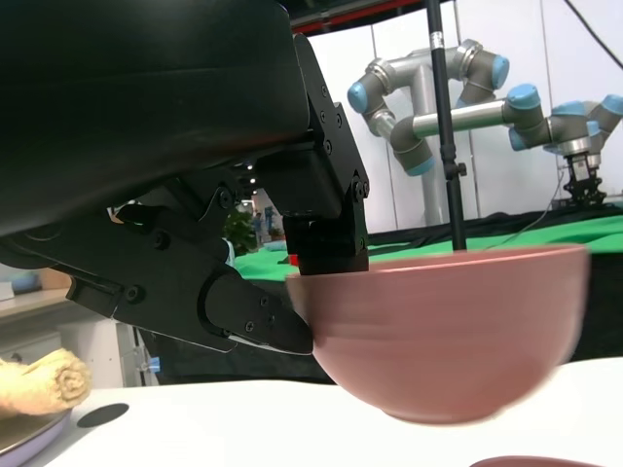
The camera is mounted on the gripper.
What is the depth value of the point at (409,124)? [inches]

Around 50.3 in.

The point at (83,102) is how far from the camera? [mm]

Around 56 mm.

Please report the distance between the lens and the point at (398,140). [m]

Around 1.326 m.

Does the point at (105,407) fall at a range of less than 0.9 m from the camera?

Yep.

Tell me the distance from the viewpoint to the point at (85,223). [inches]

Around 3.0 in.

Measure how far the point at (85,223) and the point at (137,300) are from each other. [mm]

Around 21 mm.

